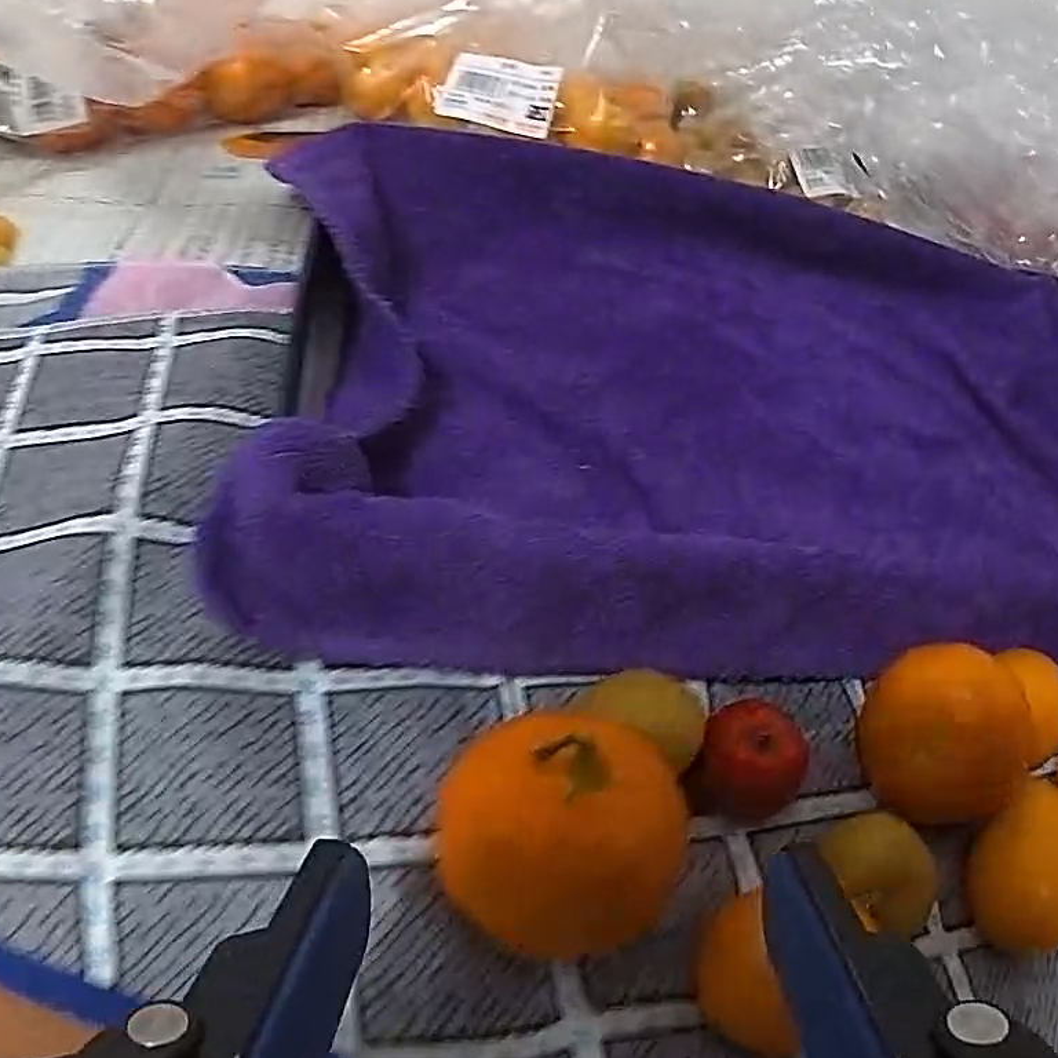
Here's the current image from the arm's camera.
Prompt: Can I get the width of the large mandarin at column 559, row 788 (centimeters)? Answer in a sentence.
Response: Measured across, the large mandarin at column 559, row 788 comes to 4.2 cm.

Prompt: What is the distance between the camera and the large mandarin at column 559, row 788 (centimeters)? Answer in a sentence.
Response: From the viewpoint of this photo, the large mandarin at column 559, row 788 is 12.9 cm away.

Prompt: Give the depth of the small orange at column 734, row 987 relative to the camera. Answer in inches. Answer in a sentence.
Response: The small orange at column 734, row 987 has a depth from the camera of 5.2 in.

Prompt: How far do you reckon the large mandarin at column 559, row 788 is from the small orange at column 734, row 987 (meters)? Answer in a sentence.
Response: The distance from the large mandarin at column 559, row 788 to the small orange at column 734, row 987 is 0.046 m.

